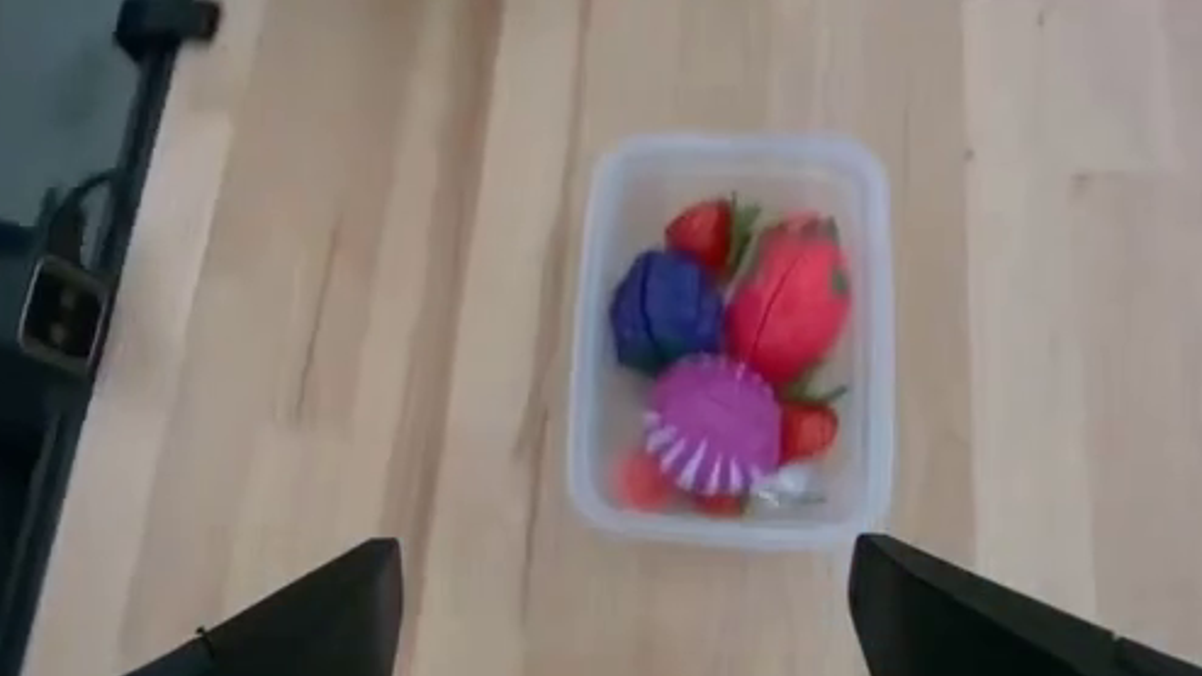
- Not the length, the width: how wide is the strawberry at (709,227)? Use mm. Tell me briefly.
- The breadth of the strawberry at (709,227) is about 32 millimetres.
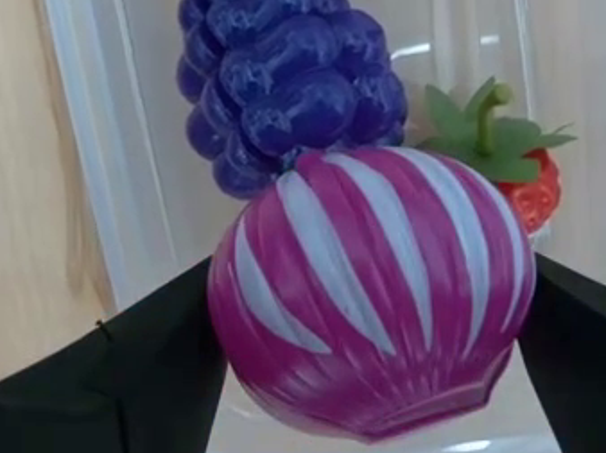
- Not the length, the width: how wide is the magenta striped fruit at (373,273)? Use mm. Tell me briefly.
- The breadth of the magenta striped fruit at (373,273) is about 43 millimetres.
